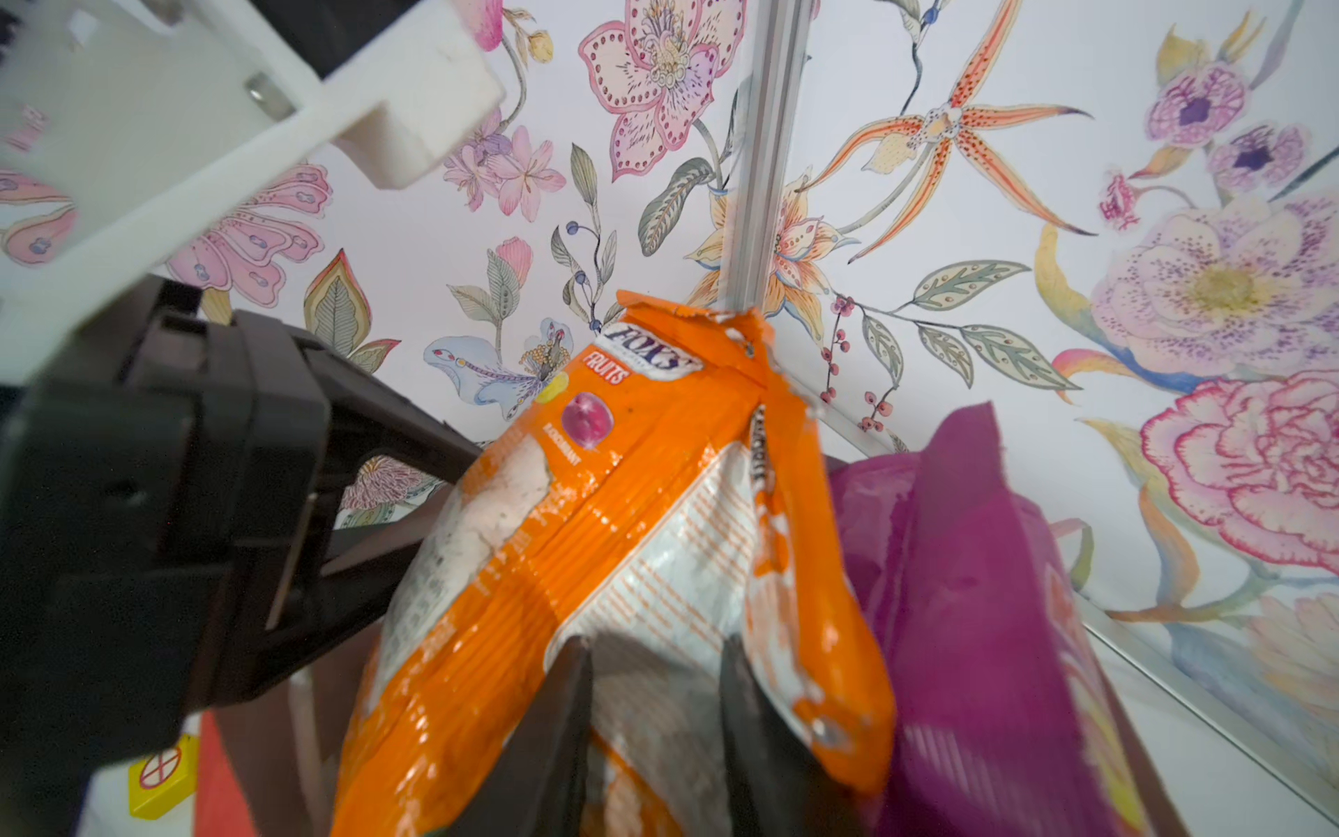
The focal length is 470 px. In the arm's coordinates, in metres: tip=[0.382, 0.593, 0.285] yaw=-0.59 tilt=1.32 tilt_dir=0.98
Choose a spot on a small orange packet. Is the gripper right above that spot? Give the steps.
Small orange packet: pixel (639, 527)
Spot straight below the gripper: (657, 668)
Error right in the picture ≈ -0.004 m
Error up in the picture ≈ 0.019 m
Picture right, in the arm's axes = (cos(yaw), sin(yaw)) = (cos(-0.59), sin(-0.59)) = (0.831, -0.556)
Picture up, in the arm's axes = (-sin(yaw), cos(yaw)) = (0.556, 0.831)
Move = error right × picture right + error up × picture up = -0.004 × (0.831, -0.556) + 0.019 × (0.556, 0.831) = (0.007, 0.018) m
New position = tip + move = (0.382, 0.593) + (0.007, 0.018) = (0.389, 0.611) m
Distance to move = √(0.007² + 0.018²) = 0.019 m
Lined up (within 0.02 m)? 0.019 < 0.02, so yes
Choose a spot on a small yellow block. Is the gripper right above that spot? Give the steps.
Small yellow block: pixel (164, 774)
Spot straight below the gripper: (657, 668)
Error right in the picture ≈ -0.302 m
Error up in the picture ≈ 0.036 m (measured parallel to the ground, though from here the point appears below the landing spot)
Picture right, in the arm's axes = (cos(yaw), sin(yaw)) = (cos(-0.59), sin(-0.59)) = (0.831, -0.556)
Picture up, in the arm's axes = (-sin(yaw), cos(yaw)) = (0.556, 0.831)
Move = error right × picture right + error up × picture up = -0.302 × (0.831, -0.556) + 0.036 × (0.556, 0.831) = (-0.231, 0.198) m
New position = tip + move = (0.382, 0.593) + (-0.231, 0.198) = (0.151, 0.791) m
Distance to move = √((-0.231)² + 0.198²) = 0.304 m
Lined up (within 0.02 m)? 0.304 ≥ 0.02, so no
